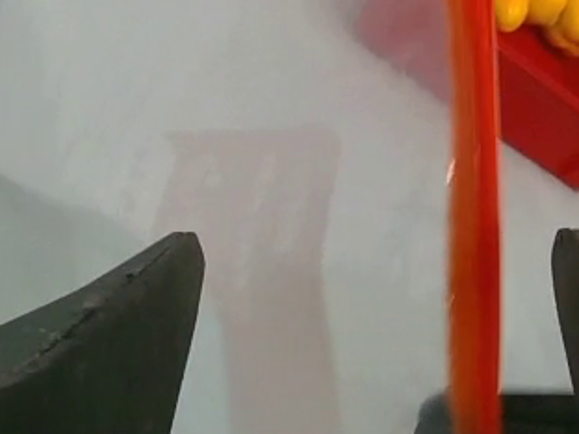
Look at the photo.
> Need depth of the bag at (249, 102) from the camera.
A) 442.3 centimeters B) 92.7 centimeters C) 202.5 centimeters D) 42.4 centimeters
D
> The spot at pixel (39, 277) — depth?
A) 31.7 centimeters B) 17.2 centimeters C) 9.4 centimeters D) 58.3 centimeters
A
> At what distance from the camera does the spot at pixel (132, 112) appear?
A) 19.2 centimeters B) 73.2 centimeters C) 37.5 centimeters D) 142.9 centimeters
C
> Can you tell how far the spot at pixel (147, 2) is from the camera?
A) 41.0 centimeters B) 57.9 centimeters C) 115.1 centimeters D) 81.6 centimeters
A
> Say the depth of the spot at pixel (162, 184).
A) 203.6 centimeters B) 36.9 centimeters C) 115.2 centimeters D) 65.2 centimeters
B
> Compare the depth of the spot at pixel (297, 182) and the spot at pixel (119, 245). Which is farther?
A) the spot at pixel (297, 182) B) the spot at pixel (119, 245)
A
